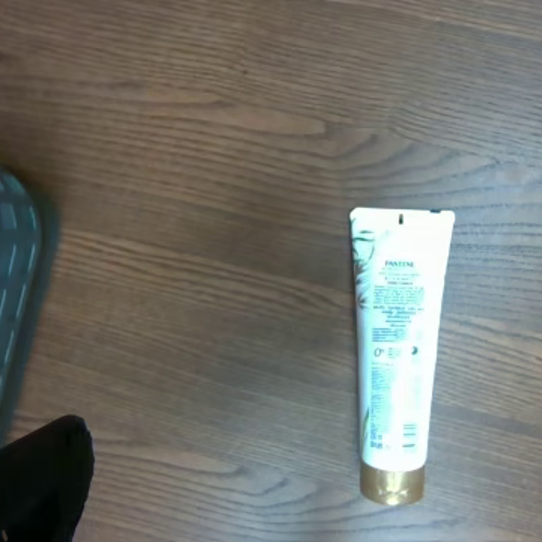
**Question:** If you want to line up with the tube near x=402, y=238, is it a left or a right move?
**Answer:** right

**Question:** How far forward until the jaws are level with the tube? I need it in cm. Round it. Don't use digits.
**Answer:** twenty-seven centimetres

